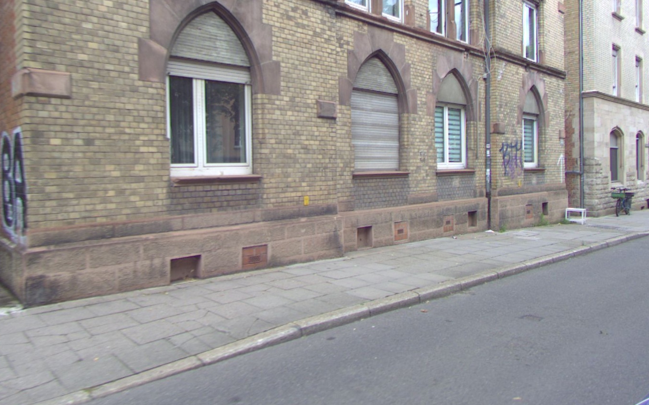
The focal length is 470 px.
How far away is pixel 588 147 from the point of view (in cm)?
1963

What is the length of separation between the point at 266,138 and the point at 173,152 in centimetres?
149

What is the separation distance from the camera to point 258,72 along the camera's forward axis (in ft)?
24.4

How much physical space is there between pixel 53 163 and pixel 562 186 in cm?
1610

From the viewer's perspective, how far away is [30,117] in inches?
197

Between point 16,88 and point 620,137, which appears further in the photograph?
point 620,137

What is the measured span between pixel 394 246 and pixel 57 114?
272 inches

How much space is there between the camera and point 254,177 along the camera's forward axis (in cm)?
734

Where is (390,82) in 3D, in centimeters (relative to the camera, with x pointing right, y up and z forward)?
(145, 256, 1056)

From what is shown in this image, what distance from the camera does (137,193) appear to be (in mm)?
5979

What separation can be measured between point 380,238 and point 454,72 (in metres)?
5.02

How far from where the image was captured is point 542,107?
15.9 m

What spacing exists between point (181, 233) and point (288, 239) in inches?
78.5

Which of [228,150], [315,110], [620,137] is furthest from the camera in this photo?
[620,137]

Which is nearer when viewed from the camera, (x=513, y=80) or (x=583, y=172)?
(x=513, y=80)

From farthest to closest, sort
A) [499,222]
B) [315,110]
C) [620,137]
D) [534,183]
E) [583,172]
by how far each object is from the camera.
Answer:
[620,137] > [583,172] > [534,183] > [499,222] > [315,110]

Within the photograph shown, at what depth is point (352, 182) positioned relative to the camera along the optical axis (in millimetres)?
9496

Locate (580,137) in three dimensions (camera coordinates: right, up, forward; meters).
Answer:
(9.98, 2.51, 19.82)

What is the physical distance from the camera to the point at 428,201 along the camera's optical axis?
11.5m

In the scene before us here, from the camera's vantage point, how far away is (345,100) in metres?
9.26

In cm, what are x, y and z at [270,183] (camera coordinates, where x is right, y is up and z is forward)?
(-88, 29, 767)

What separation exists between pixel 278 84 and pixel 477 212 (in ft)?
25.0

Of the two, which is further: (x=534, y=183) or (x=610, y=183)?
(x=610, y=183)
